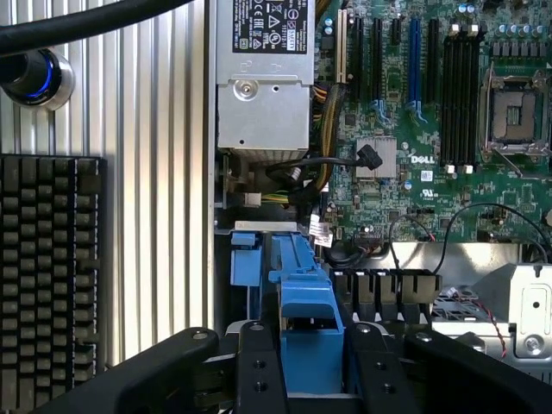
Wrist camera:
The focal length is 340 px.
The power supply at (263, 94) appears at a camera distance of 23.1 cm.
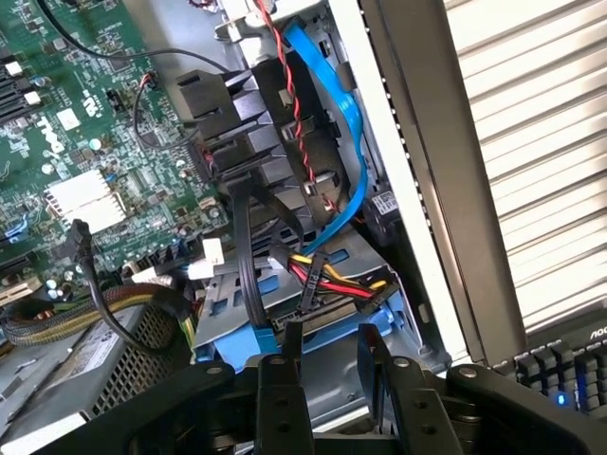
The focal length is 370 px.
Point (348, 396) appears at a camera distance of 21.8 cm.
